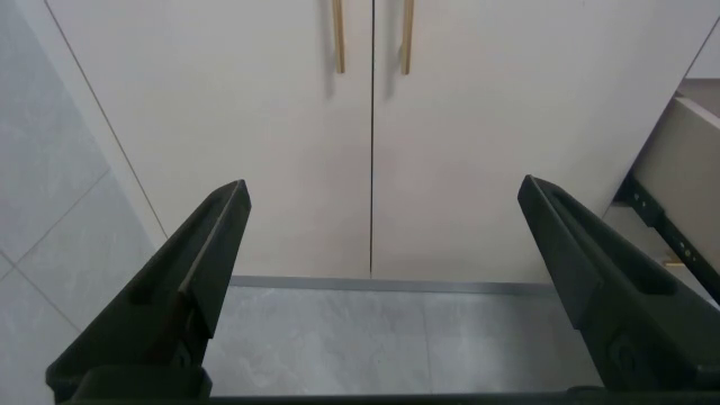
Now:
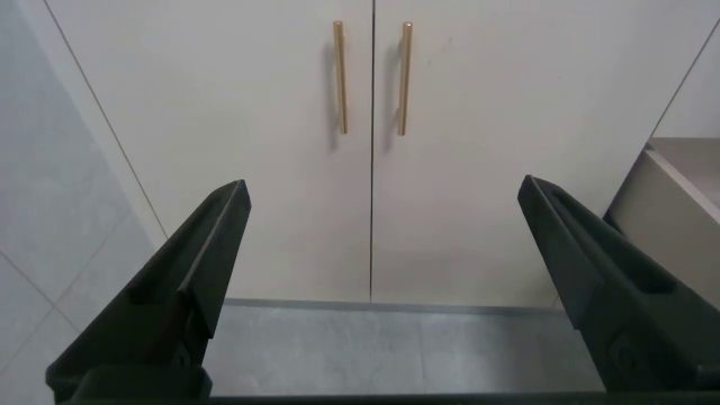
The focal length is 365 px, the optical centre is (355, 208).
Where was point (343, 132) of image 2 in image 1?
[340, 72]
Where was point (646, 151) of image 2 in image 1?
[676, 99]
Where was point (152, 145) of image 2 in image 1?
[129, 93]
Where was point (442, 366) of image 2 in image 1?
[448, 348]
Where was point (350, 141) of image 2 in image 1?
[347, 83]
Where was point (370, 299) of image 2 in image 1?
[370, 276]
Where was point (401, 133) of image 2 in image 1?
[404, 72]
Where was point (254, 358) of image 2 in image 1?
[246, 339]
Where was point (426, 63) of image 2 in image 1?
out of view
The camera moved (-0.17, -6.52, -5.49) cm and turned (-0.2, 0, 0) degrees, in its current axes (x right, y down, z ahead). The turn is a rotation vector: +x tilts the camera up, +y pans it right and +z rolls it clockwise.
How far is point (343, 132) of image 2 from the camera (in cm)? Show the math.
Match in image 1: (340, 72)
Lens distortion: small
Corrected for the turn = (340, 72) rotated by (0.2, 0, 0) degrees = (340, 71)
Disparity in y = 71 - 132 = -61 px
Pixels from centre = 71 - 208 = -137 px
Depth = (focal length × move down - pixels from centre × move ahead) / disparity = (365 × (-6.52) - (-137) × (-5.49)) / (-61) = (-2379.8 - 752.13) / (-61) = -3131.93 / (-61) = 51.3 cm
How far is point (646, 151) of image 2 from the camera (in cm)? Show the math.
Match in image 1: (676, 99)
Lens distortion: too large to triangulate
Depth by eye ≈ 55.2 cm
